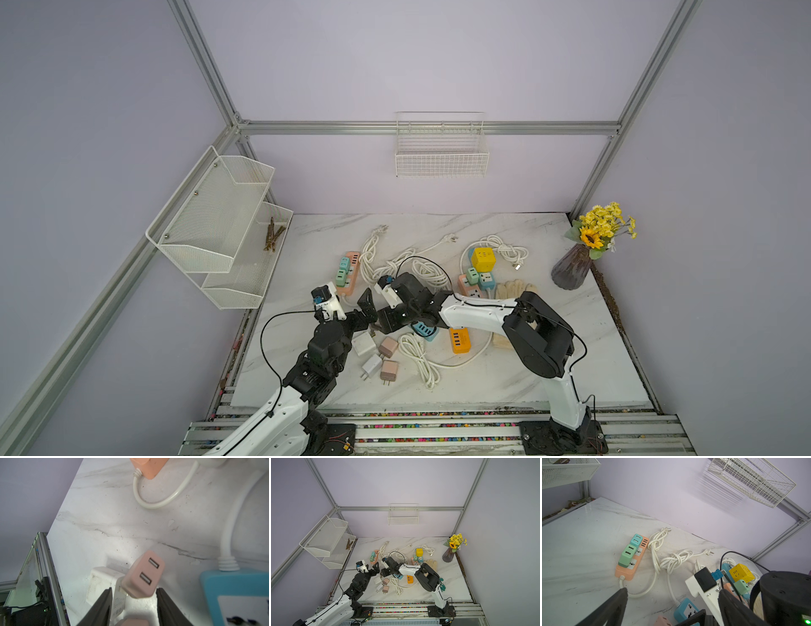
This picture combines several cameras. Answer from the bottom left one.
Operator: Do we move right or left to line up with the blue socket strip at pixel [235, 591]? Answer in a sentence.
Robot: From the hand's current position, the blue socket strip at pixel [235, 591] is to the right.
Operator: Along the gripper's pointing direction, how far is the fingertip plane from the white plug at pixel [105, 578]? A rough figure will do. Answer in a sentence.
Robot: The axial distance from the jaws to the white plug at pixel [105, 578] is 36 millimetres.
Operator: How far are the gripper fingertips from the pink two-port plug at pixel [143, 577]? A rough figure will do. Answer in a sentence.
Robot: The Euclidean distance from the gripper fingertips to the pink two-port plug at pixel [143, 577] is 22 millimetres.
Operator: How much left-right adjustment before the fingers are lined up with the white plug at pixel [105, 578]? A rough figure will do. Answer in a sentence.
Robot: The left/right displacement of the white plug at pixel [105, 578] relative to the tool tip is 42 millimetres to the left.
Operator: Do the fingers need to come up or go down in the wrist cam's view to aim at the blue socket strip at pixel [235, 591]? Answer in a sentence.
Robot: For the fingers to point right at the blue socket strip at pixel [235, 591], the wrist-cam view says move up.
